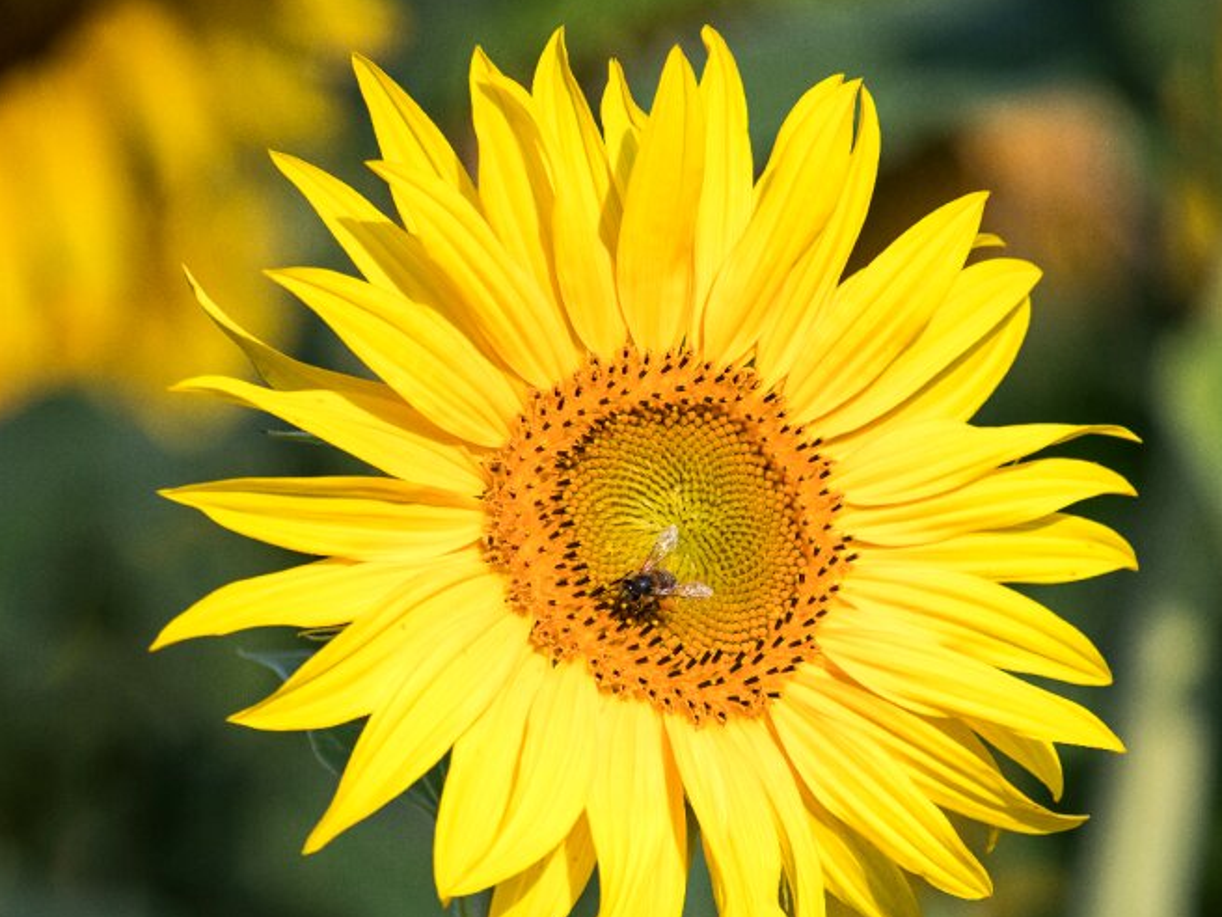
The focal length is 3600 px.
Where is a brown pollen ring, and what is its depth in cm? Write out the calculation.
Location: (649, 487)
Opposite edges: (548, 394), (787, 673)
Size in pixels = √((787 - 548)² + (673 - 394)²) = 367 px
Actual size ≈ 6.6 cm
Distance from the camera = focal length · actual size / size in pixels = 3600 · 6.6 / 367 = 64.7 cm
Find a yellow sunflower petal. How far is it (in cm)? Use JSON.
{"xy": [636, 869], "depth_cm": 58.2}
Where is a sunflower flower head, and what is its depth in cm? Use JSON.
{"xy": [664, 522], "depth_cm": 65.6}
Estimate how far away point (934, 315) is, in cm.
60.2
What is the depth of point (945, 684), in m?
0.609
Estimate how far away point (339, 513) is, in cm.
59.7
